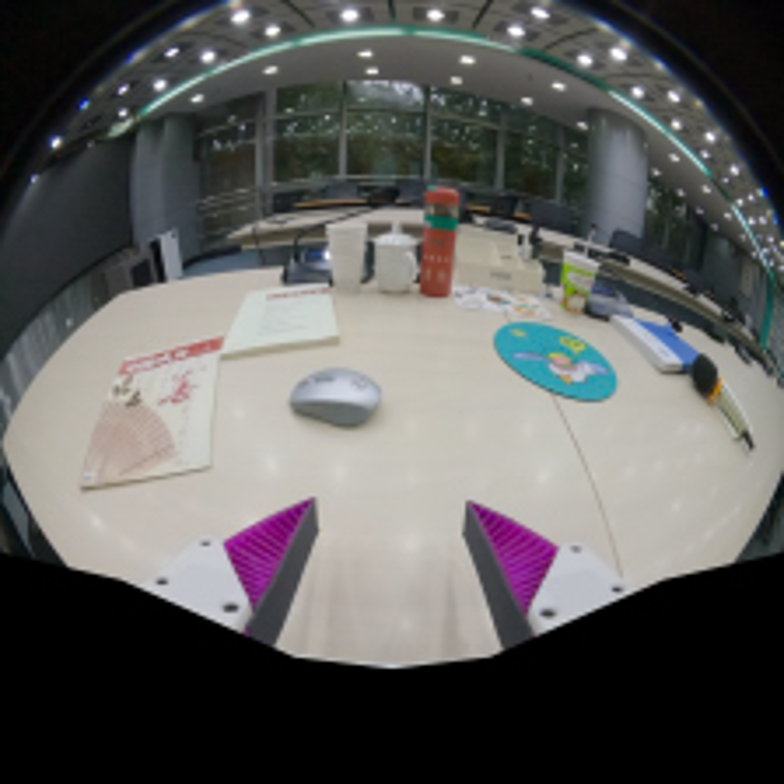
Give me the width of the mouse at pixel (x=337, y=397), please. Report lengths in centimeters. 5.8
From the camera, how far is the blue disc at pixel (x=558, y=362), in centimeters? 42.2
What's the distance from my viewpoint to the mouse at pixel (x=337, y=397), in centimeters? 29.8
